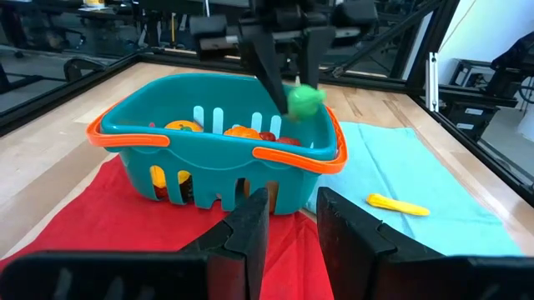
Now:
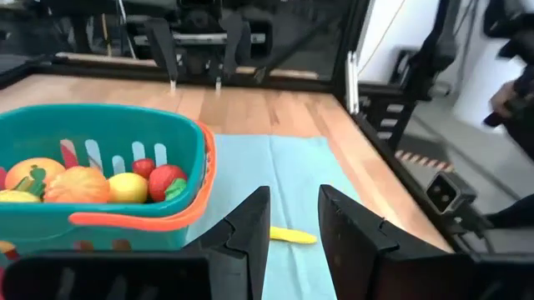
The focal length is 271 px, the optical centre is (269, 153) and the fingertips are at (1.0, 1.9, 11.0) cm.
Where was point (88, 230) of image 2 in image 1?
[258, 166]
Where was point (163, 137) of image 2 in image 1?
[279, 110]
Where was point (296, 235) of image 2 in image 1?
[407, 206]
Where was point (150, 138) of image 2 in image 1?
[268, 110]
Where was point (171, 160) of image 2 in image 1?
[283, 132]
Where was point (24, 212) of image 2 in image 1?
[214, 143]
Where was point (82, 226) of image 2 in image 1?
[259, 160]
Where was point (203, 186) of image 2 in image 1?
[340, 145]
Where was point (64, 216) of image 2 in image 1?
[249, 149]
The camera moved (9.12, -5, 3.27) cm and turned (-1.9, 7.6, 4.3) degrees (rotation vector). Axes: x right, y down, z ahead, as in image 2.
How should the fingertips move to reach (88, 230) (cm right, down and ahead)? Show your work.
Match in image 1: (258, 166)
Lens distortion: small
Without the rotation = (258, 166) rotated by (1.9, -7.6, -4.3) degrees = (222, 159)
Parallax in x = 222 - 88 = 134 px
Pixels from centre = 222 - 269 = -47 px
Depth = (focal length × move right - pixels from centre × move ahead) / parallax = (271 × 9.12 - (-47) × 3.27) / 134 = (2471.52 - (-153.69)) / 134 = 2625.21 / 134 = 19.6 cm
Right of the camera ≈ -13.3 cm
Down from the camera ≈ 5.7 cm
Offset = (right, down, depth) - fingertips = (-13.3, 5.7, 19.6) - (1.0, 1.9, 11.0) = (-14.3, 3.8, 8.6) cm
If I closed now, would that point be between the fingertips? no
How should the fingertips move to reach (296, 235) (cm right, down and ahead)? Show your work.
Match in image 1: (407, 206)
Lens distortion: small
Without the rotation = (407, 206) rotated by (1.9, -7.6, -4.3) degrees = (367, 185)
Parallax in x = 367 - 296 = 71 px
Pixels from centre = 367 - 269 = 98 px
Depth = (focal length × move right - pixels from centre × move ahead) / parallax = (271 × 9.12 - 98 × 3.27) / 71 = (2471.52 - 320.46) / 71 = 2151.06 / 71 = 30.3 cm
Right of the camera = (x - centre x) × depth / focal length = (296 - 269) × 30.3 / 271 = 3.0 cm
Down from the camera = (y - centre y) × depth / focal length = (235 - 153) × 30.3 / 271 = 9.2 cm
Offset = (right, down, depth) - fingertips = (3.0, 9.2, 30.3) - (1.0, 1.9, 11.0) = (2.0, 7.3, 19.3) cm
If I closed now, would that point be between the fingertips? no
